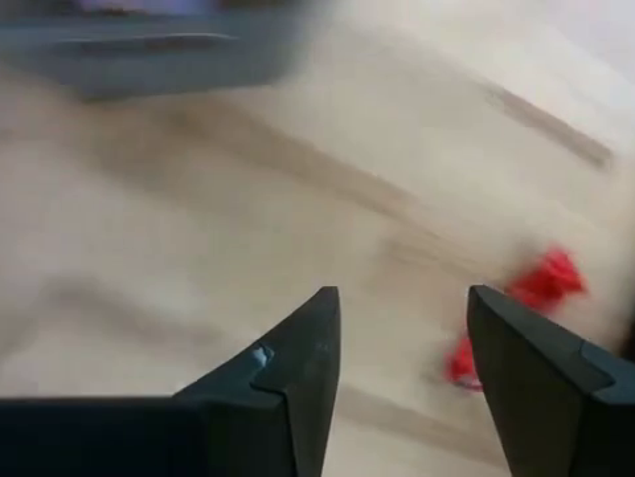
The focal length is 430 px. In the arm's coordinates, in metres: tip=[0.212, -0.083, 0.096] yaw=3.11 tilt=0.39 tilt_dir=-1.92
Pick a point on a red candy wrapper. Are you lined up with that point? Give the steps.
Red candy wrapper: at (540, 289)
Spot straight below the gripper: (368, 274)
Error right in the picture ≈ 0.091 m
Error up in the picture ≈ -0.008 m
Picture right, in the arm's axes = (cos(yaw), sin(yaw)) = (cos(3.11), sin(3.11)) = (-1.000, 0.032)
Picture up, in the arm's axes = (-sin(yaw), cos(yaw)) = (-0.032, -1.000)
Move = error right × picture right + error up × picture up = 0.091 × (-1.000, 0.032) + (-0.008) × (-0.032, -1.000) = (-0.091, 0.011) m
Target = tip + move = (0.212, -0.083) + (-0.091, 0.011) = (0.121, -0.072) m
Distance to move = √((-0.091)² + 0.011²) = 0.092 m
Lined up (within 0.02 m)? 0.092 ≥ 0.02, so no
